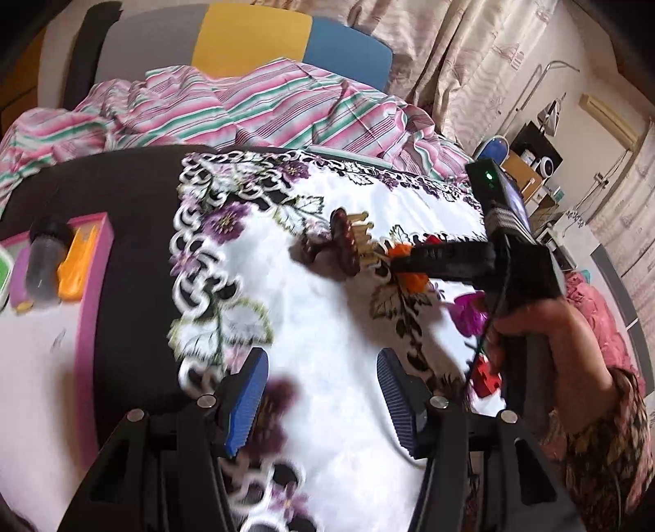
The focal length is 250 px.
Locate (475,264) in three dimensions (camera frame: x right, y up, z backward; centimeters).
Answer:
(10.1, 1.4, -14.5)

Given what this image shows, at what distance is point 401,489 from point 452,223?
1.491 feet

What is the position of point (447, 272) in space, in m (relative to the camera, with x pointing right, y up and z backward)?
(0.096, 0.010, -0.176)

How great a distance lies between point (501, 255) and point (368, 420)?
0.149 m

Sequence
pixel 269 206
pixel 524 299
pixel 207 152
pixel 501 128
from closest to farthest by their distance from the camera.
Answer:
1. pixel 524 299
2. pixel 269 206
3. pixel 207 152
4. pixel 501 128

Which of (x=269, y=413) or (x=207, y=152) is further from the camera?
(x=207, y=152)

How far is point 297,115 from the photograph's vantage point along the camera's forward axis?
506mm

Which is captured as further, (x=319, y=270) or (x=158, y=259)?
(x=319, y=270)

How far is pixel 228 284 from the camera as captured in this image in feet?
0.653

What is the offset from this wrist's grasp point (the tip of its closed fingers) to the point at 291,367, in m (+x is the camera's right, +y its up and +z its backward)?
(-0.022, -0.024, -0.043)

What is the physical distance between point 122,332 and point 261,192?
0.211 m

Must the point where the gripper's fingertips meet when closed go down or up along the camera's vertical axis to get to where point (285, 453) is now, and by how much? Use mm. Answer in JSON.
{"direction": "down", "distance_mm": 74}

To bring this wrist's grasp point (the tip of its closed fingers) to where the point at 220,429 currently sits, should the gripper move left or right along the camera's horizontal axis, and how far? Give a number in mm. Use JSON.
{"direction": "left", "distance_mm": 32}

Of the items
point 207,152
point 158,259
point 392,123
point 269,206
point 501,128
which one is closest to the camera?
point 158,259

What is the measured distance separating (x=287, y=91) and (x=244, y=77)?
5.32 inches

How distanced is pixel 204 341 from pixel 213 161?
0.261 meters

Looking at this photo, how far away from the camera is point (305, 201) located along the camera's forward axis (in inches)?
11.71

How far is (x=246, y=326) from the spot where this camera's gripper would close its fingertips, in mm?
76

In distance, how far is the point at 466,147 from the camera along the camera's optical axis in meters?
1.299

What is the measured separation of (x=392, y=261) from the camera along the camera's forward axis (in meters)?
0.270

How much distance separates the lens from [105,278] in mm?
156

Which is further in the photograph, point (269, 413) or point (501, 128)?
point (501, 128)

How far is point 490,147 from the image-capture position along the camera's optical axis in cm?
142.2

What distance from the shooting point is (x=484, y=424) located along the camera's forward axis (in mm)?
64

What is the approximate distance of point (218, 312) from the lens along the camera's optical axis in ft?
0.597

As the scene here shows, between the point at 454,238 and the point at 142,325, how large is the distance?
45.9cm

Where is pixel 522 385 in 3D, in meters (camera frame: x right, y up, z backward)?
(0.140, -0.069, -0.124)
